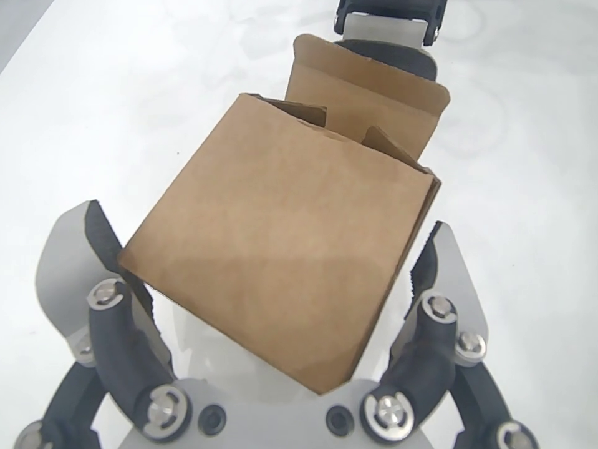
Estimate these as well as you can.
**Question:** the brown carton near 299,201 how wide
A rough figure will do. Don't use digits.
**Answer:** Eighty millimetres

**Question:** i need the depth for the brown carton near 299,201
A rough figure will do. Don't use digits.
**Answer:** One hundred millimetres

